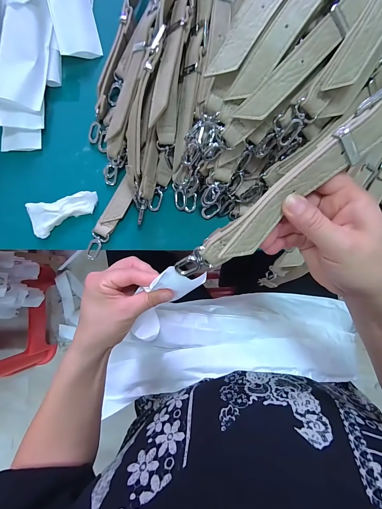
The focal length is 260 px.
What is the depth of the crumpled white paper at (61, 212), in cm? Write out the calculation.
Opposite edges: (28, 215), (98, 200)
Real size ~ 9.8 cm
Size in pixels = sqrt((98 - 28)**2 + (215 - 200)**2) = 72 px
Depth = focal length * real size / size in pixels = 260 * 9.8 / 72 = 35.4 cm
